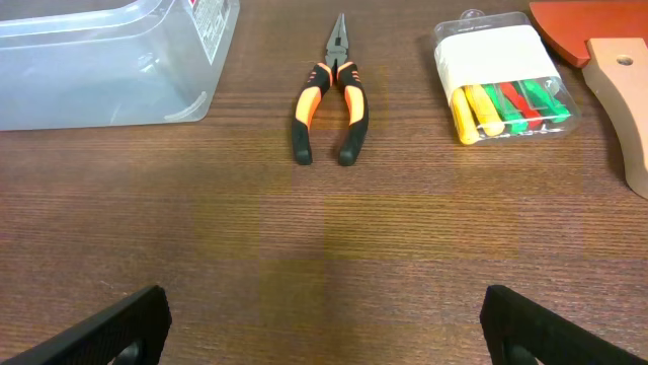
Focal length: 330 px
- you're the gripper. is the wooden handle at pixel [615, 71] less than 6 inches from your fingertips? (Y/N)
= N
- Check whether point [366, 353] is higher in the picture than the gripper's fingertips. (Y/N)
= N
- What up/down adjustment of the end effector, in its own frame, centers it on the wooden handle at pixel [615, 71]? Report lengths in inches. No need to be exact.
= up 2
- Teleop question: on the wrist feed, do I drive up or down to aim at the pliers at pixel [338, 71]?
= up
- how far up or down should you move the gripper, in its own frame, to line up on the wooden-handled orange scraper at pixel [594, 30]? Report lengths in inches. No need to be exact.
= up 3
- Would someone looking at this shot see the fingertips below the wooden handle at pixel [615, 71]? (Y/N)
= Y
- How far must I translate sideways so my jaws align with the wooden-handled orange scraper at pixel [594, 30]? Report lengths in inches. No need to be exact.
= right 8
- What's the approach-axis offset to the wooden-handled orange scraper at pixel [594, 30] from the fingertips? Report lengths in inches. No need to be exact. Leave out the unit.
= 8
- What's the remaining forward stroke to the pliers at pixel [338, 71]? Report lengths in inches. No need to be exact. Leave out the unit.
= 8
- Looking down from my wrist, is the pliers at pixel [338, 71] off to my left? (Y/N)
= N
